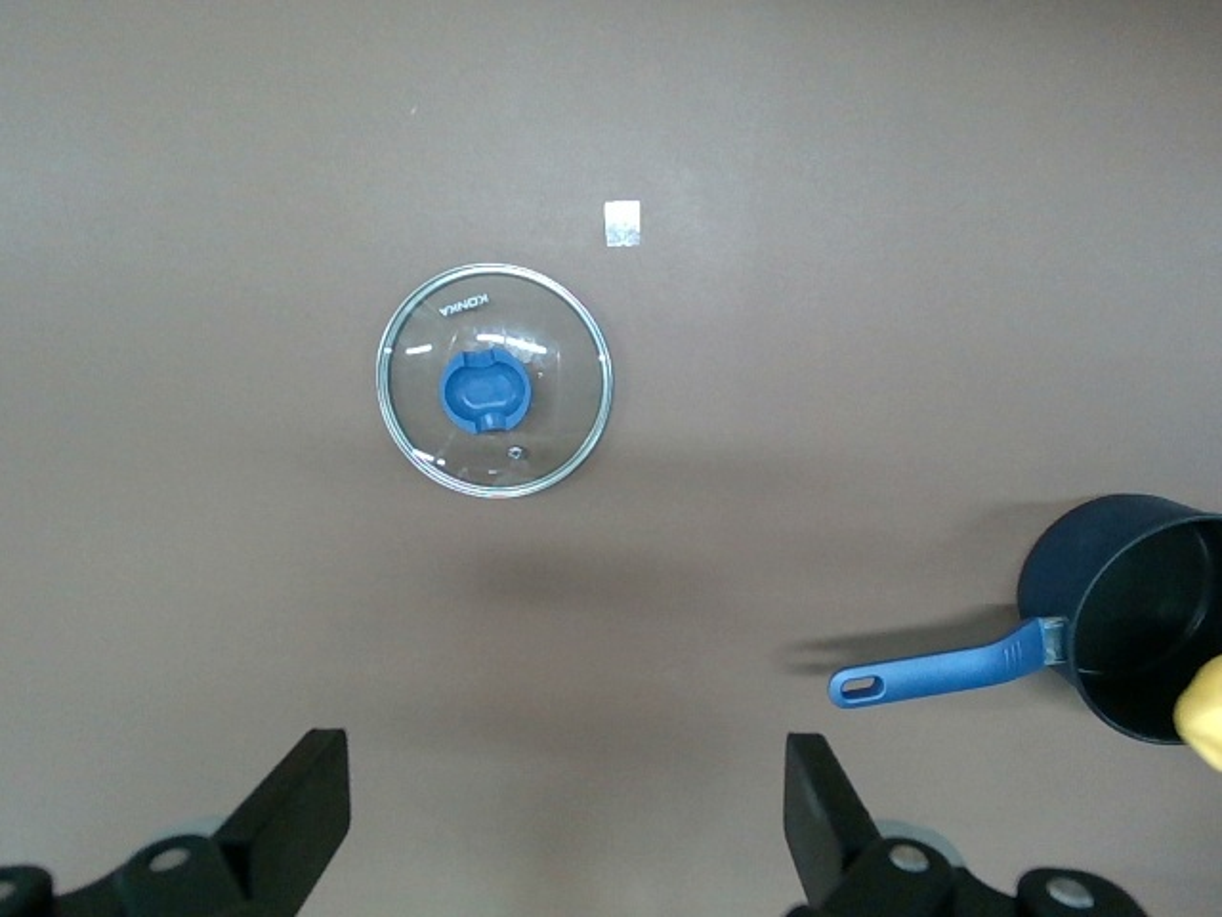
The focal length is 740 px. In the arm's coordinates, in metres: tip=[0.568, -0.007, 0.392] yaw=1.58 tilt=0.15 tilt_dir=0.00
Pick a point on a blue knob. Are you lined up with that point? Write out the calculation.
Blue knob: at (485, 383)
Where the gripper would land: (603, 425)
Offset right in the picture: about -0.078 m
Offset up in the picture: about 0.039 m
Picture right, in the arm's axes = (cos(yaw), sin(yaw)) = (cos(1.58), sin(1.58)) = (-0.009, 1.000)
Picture up, in the arm's axes = (-sin(yaw), cos(yaw)) = (-1.000, -0.009)
Move = offset right * picture right + offset up * picture up = -0.078 * (-0.009, 1.000) + 0.039 * (-1.000, -0.009) = (-0.038, -0.078) m
Target = tip + move = (0.568, -0.007) + (-0.038, -0.078) = (0.530, -0.085) m
Distance to move = sqrt((-0.038)^2 + (-0.078)^2) = 0.087 m
Lined up (within 0.02 m)? 0.087 >= 0.02, so no
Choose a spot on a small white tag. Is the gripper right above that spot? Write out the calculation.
Small white tag: at (621, 214)
Where the gripper would land: (603, 425)
Offset right in the picture: about 0.015 m
Offset up in the picture: about 0.149 m
Picture right, in the arm's axes = (cos(yaw), sin(yaw)) = (cos(1.58), sin(1.58)) = (-0.009, 1.000)
Picture up, in the arm's axes = (-sin(yaw), cos(yaw)) = (-1.000, -0.009)
Move = offset right * picture right + offset up * picture up = 0.015 * (-0.009, 1.000) + 0.149 * (-1.000, -0.009) = (-0.149, 0.014) m
Target = tip + move = (0.568, -0.007) + (-0.149, 0.014) = (0.419, 0.007) m
Distance to move = sqrt((-0.149)^2 + 0.014^2) = 0.150 m
Lined up (within 0.02 m)? 0.150 >= 0.02, so no
